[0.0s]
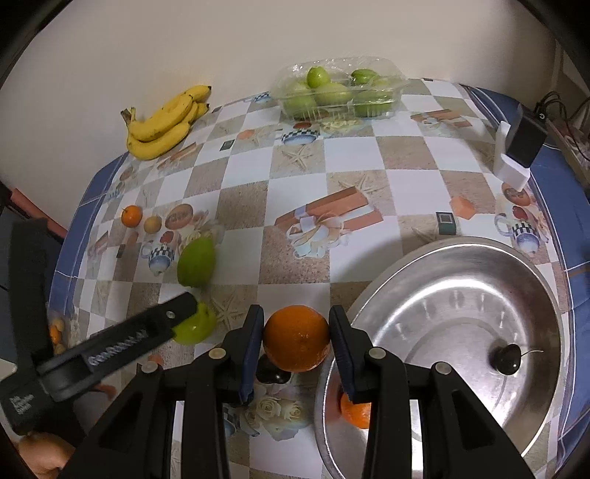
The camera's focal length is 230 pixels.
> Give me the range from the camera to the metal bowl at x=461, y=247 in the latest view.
The depth is 14.2 centimetres.
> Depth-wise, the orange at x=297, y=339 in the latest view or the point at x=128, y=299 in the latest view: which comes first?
The orange at x=297, y=339 in the latest view is nearer.
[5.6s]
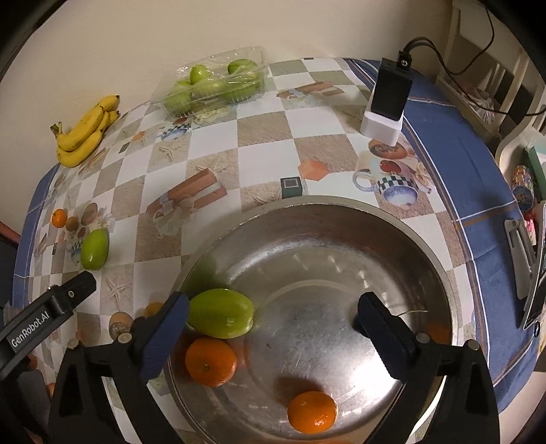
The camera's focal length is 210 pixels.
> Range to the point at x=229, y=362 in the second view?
Close to 13.0 centimetres.
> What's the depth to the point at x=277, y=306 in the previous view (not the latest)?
About 19.6 centimetres from the camera.
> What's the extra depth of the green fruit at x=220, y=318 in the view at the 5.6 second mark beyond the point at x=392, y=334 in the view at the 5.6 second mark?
That's about 6.8 centimetres.
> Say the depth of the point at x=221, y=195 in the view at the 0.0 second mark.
It's 26.7 centimetres away.
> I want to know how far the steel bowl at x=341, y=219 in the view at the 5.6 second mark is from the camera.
It's about 16.2 centimetres away.
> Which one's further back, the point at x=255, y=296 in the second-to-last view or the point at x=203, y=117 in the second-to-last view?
The point at x=203, y=117 in the second-to-last view is more distant.
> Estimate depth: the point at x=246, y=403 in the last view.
Close to 13.5 centimetres.
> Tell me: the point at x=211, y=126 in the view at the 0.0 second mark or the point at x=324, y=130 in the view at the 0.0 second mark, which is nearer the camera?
It's the point at x=324, y=130 in the view at the 0.0 second mark.
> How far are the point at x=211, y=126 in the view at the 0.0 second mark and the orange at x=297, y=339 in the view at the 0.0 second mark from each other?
Best guess: 41.3 centimetres.
